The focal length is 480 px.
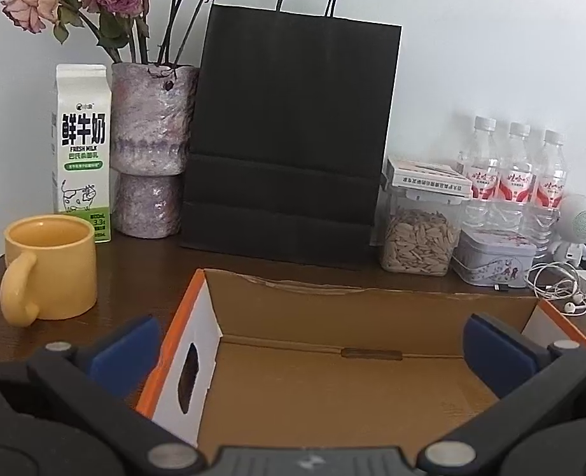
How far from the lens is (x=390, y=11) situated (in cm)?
62.5

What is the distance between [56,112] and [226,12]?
0.248m

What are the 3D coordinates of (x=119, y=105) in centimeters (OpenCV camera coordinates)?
(-22.6, -16.7, 56.9)

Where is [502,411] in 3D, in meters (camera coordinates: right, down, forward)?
(0.035, 0.030, 0.071)

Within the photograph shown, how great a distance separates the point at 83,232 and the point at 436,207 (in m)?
0.430

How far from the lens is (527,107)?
0.659 m

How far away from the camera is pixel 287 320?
41.7cm

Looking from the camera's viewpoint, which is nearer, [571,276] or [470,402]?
[470,402]

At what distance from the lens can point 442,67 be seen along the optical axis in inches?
25.50

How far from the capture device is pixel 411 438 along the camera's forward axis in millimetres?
323

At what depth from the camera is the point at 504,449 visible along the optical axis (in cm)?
6.2

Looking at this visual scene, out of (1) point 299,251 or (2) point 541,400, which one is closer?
(2) point 541,400

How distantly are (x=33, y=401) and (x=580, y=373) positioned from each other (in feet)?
0.365

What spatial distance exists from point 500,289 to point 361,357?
28.4cm

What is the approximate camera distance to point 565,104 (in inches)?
25.75

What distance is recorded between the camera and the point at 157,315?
0.455m

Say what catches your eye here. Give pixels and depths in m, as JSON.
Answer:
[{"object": "seed jar", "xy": [417, 237], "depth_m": 0.613}, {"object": "small white speaker", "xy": [579, 221], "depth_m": 0.657}, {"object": "open cardboard box", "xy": [347, 386], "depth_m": 0.378}, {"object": "milk carton", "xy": [81, 151], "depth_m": 0.545}, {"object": "black paper bag", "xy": [290, 132], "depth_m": 0.586}, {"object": "yellow mug", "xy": [51, 265], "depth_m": 0.388}]

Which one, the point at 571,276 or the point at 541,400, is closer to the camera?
the point at 541,400
